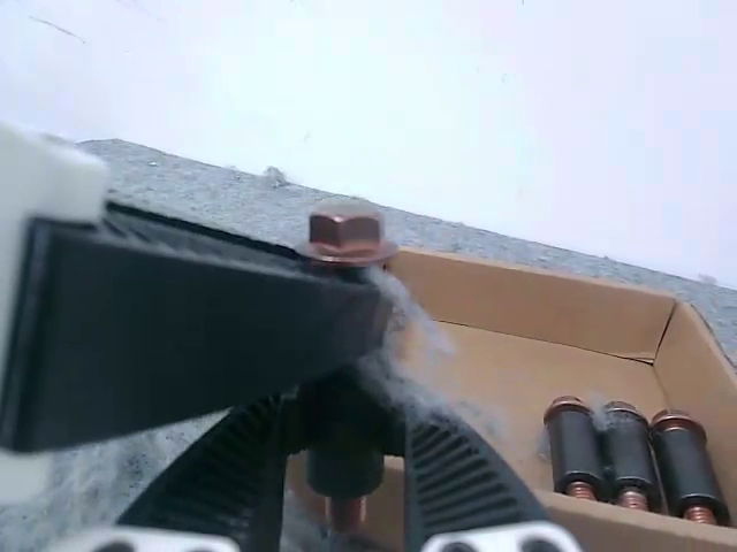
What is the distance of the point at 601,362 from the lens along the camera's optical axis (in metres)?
0.28

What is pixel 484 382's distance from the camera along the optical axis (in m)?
0.25

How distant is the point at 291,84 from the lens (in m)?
0.48

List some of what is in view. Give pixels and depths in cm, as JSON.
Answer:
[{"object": "dark sleeve", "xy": [342, 454], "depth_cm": 10.7}]

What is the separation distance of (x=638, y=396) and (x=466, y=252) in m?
0.17

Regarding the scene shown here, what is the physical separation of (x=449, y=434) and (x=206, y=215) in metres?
0.37

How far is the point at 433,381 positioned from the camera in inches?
9.83

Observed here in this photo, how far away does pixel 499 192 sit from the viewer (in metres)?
0.43

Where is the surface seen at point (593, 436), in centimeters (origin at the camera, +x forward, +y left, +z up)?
(20.4, -8.4, -6.3)

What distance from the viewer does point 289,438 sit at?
4.14 inches

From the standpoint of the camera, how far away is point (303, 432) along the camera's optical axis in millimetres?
110

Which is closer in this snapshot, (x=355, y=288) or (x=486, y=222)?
(x=355, y=288)

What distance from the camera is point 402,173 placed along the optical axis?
46.2cm

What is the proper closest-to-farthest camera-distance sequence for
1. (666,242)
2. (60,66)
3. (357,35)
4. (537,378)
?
(537,378)
(666,242)
(357,35)
(60,66)

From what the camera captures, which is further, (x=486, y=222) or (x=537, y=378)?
(x=486, y=222)

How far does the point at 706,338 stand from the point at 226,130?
1.517 ft

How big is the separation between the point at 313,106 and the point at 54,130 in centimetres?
39.6

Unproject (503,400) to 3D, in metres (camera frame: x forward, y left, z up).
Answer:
(0.242, -0.058, -0.058)
